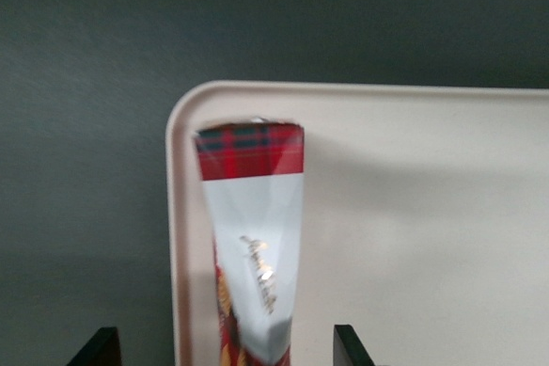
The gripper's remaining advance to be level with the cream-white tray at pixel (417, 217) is 9 centimeters.
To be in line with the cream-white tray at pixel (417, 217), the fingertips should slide 13 centimeters right.
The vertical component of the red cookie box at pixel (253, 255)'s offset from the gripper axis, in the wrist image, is 4 centimeters up.
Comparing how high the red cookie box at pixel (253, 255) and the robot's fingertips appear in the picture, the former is higher.
